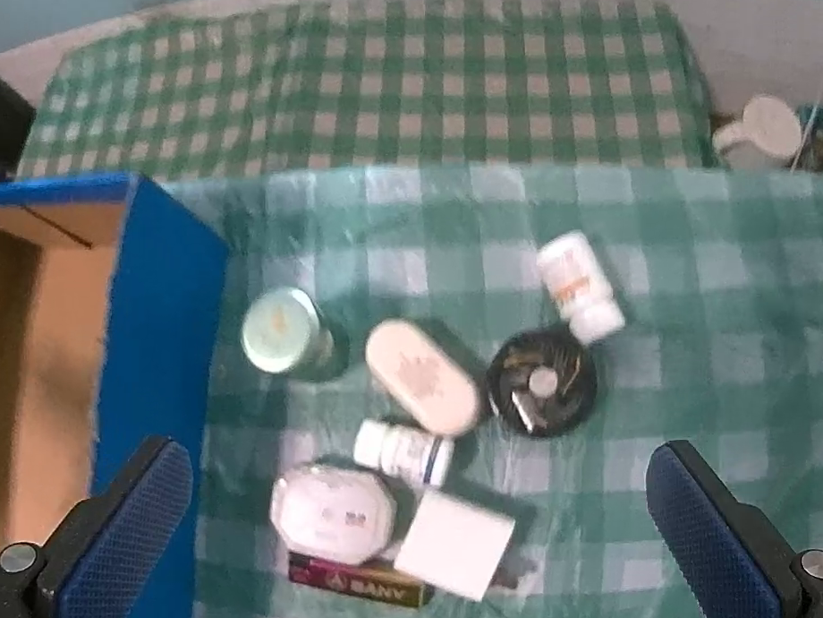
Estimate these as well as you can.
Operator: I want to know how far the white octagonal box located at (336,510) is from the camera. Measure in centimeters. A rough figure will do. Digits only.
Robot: 28
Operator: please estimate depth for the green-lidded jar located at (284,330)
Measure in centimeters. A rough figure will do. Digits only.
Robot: 27
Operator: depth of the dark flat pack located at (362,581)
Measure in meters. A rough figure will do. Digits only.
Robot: 0.27
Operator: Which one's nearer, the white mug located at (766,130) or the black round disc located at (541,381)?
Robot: black round disc
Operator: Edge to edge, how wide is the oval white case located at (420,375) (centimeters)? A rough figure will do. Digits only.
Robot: 4
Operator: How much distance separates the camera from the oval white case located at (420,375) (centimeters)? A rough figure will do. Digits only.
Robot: 29
